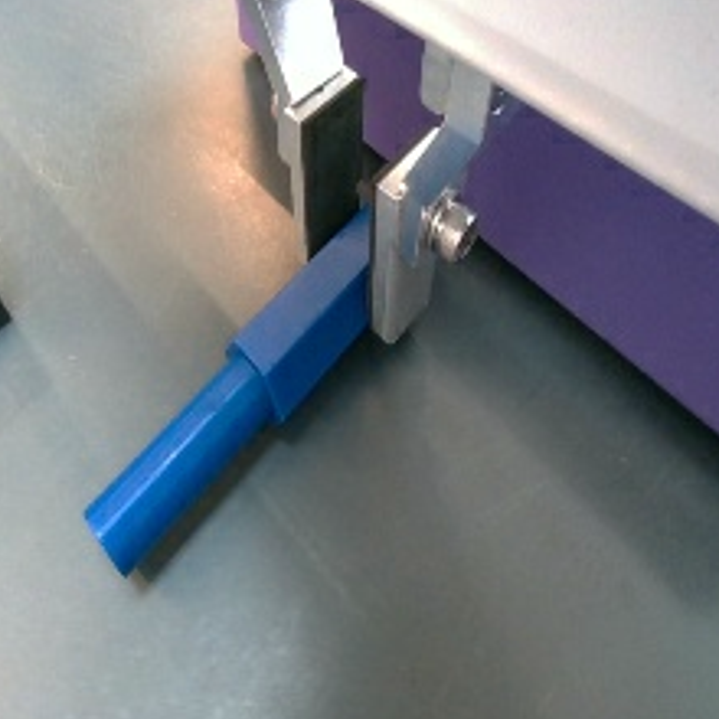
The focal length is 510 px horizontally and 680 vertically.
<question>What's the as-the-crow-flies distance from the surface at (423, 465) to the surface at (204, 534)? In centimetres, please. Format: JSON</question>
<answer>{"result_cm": 5.8}</answer>
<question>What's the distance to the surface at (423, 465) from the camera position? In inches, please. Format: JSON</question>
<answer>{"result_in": 5.3}</answer>
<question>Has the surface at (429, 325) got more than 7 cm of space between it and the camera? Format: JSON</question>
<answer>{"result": true}</answer>
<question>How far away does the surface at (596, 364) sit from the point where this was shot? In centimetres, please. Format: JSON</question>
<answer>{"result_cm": 15.3}</answer>
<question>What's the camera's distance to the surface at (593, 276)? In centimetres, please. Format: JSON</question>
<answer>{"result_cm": 14.4}</answer>
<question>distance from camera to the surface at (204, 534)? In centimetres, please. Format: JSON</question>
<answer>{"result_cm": 12.3}</answer>
